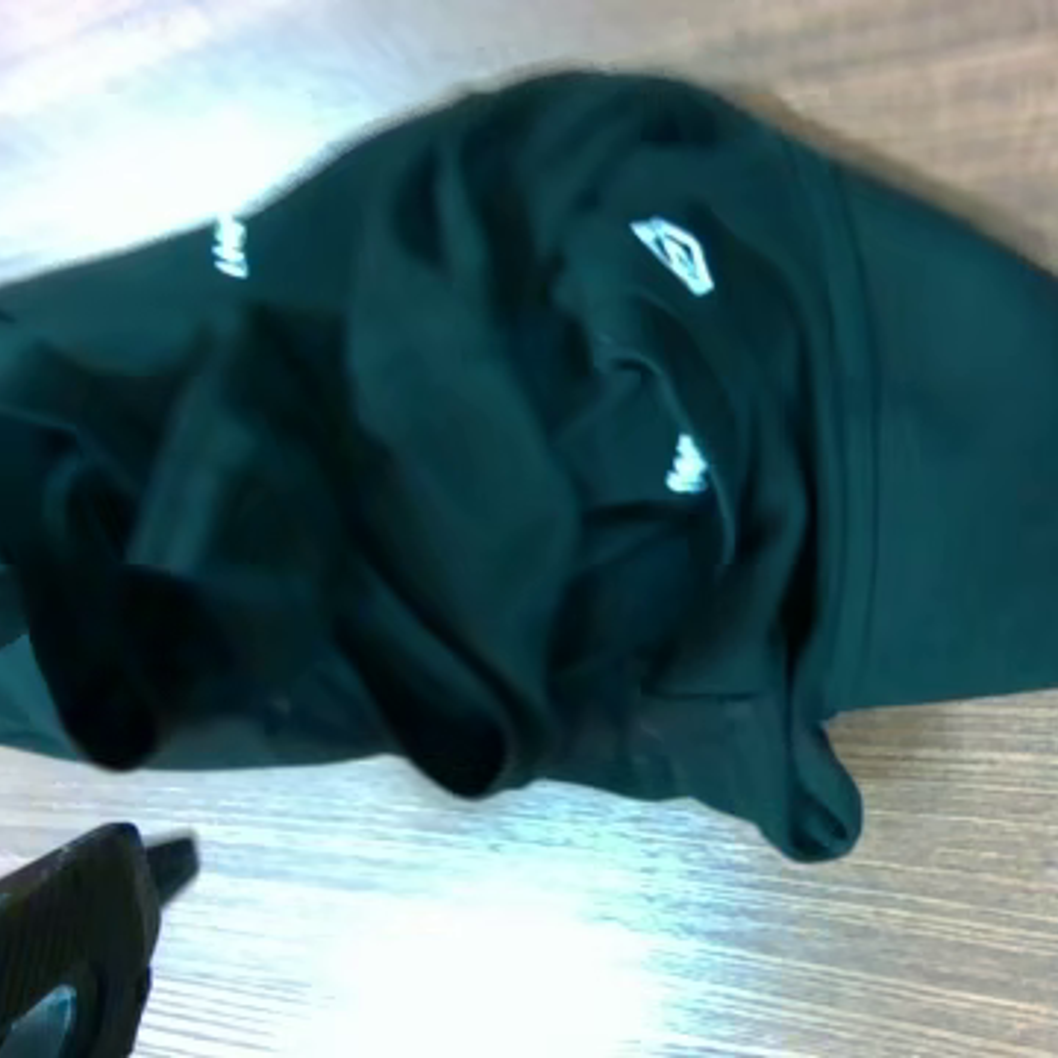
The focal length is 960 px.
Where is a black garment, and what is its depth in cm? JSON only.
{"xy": [545, 465], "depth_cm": 22.4}
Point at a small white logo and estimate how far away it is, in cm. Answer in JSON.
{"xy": [662, 236], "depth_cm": 20.7}
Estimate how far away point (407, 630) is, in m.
0.27
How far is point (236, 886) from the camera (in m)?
0.35
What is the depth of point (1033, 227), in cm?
22.5
